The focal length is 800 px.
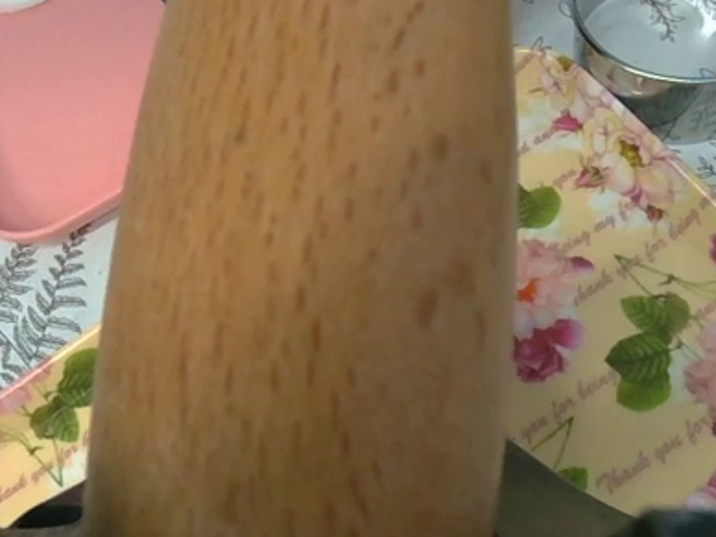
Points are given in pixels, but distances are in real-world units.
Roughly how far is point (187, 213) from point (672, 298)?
0.677 ft

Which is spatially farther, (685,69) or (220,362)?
(685,69)

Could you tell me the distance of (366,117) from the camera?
2.50 inches

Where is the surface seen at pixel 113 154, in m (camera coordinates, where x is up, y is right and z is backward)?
(0.043, -0.092, -0.296)

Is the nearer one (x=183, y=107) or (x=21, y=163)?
(x=183, y=107)

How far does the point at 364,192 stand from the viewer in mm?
61

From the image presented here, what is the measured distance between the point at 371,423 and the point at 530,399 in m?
0.185

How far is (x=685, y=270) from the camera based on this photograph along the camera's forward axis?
0.242 m

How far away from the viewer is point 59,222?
28.4 cm

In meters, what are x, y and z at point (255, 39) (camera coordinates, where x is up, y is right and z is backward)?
(0.019, -0.009, -0.067)

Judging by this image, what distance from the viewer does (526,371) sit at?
237mm

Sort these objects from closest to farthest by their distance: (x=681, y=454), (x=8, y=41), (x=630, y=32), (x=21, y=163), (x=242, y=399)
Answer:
(x=242, y=399)
(x=681, y=454)
(x=630, y=32)
(x=21, y=163)
(x=8, y=41)

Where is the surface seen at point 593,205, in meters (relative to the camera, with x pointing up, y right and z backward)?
(0.020, 0.074, -0.256)

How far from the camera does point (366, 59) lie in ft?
0.215

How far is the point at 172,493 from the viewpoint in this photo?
0.056 m

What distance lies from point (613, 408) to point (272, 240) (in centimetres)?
19.0

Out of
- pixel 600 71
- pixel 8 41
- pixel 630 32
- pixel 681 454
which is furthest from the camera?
pixel 8 41

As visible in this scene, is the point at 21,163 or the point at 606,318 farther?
the point at 21,163

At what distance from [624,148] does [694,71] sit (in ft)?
0.131

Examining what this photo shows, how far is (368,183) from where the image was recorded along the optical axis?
0.062 metres

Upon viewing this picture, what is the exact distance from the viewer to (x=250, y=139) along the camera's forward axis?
0.063m

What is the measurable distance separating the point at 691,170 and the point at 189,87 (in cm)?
20.5
